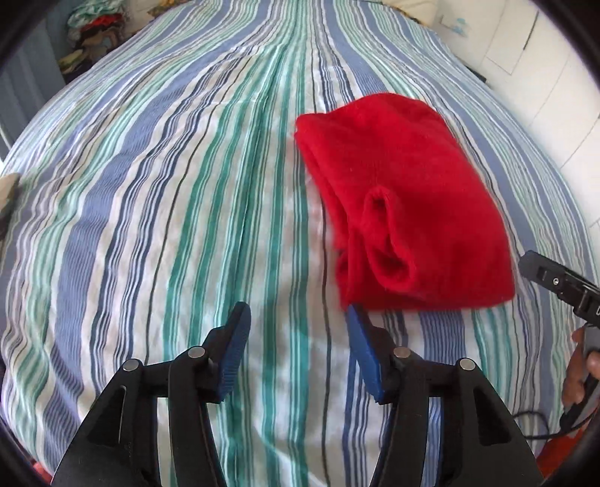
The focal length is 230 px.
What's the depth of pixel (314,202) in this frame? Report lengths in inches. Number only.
7.0

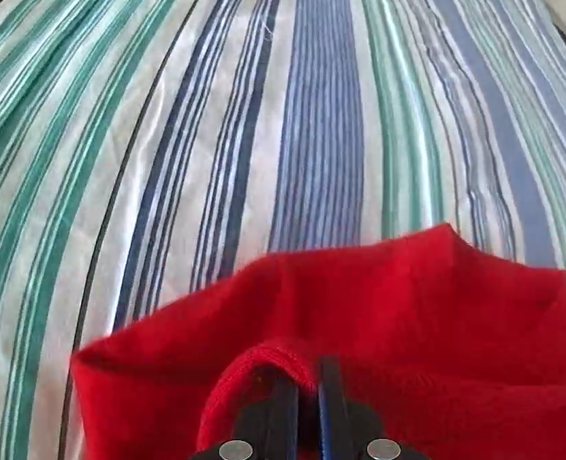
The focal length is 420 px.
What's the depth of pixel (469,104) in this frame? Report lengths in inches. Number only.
12.9

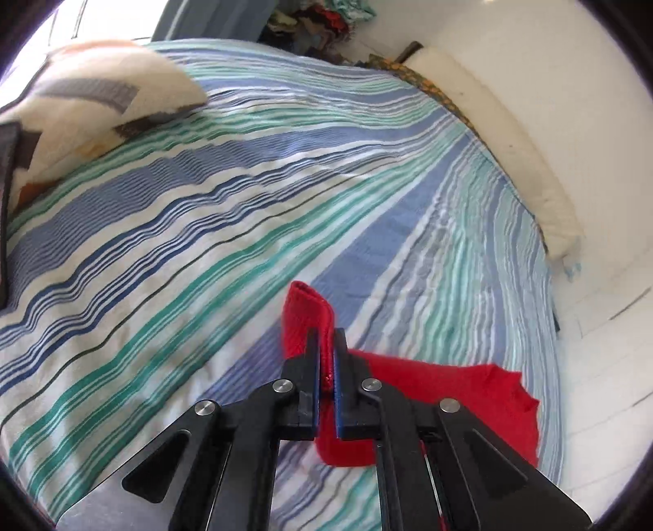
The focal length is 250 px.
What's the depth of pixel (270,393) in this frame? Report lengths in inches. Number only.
2.8

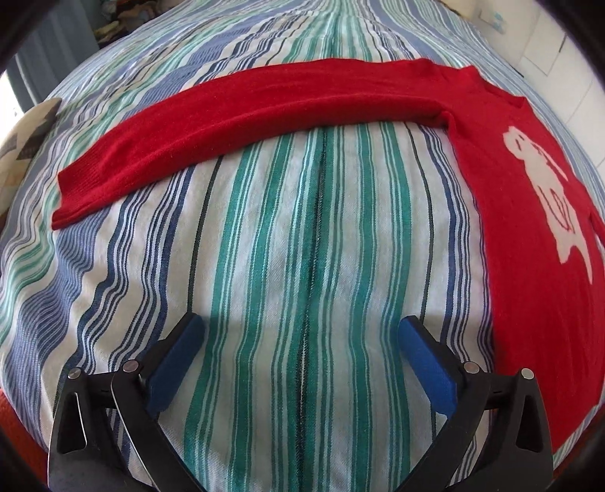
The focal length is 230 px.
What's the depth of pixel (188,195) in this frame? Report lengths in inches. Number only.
4.4

